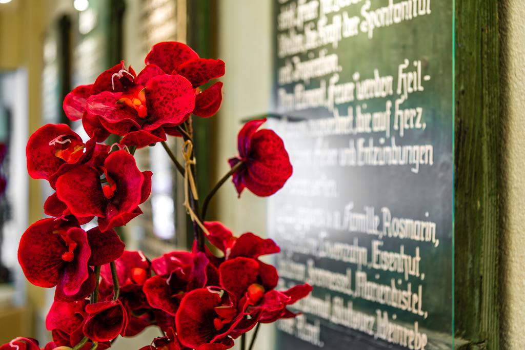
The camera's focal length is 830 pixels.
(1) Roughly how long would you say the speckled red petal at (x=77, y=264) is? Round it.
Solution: I'd put the speckled red petal at (x=77, y=264) at 0.05 metres.
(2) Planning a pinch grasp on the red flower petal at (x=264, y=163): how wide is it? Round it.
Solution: Probably around 0.05 metres.
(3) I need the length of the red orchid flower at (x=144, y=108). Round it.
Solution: About 0.09 metres, I think.
